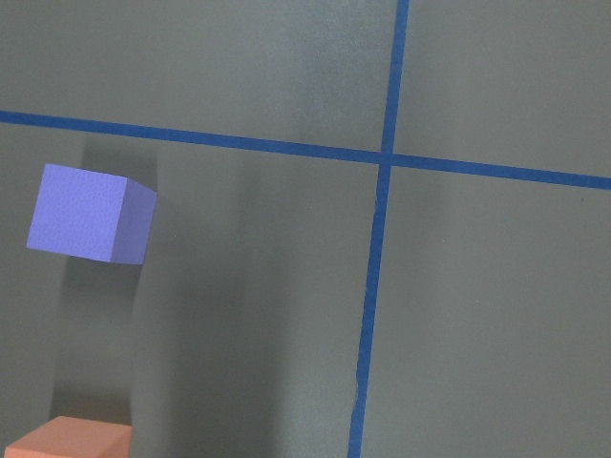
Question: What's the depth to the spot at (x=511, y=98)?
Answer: Depth: 37.8 centimeters.

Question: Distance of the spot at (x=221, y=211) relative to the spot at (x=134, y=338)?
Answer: The distance is about 12.6 centimeters.

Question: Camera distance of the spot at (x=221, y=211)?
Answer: Estimated at 37.1 centimeters.

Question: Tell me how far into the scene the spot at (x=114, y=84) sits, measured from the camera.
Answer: Approximately 38.2 centimeters.

